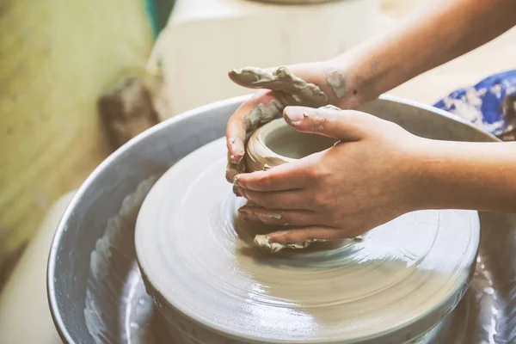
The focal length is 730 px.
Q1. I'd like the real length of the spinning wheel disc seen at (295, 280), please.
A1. Approx. 28.9 centimeters

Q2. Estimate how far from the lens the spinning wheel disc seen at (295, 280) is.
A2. Approx. 63.5 centimeters

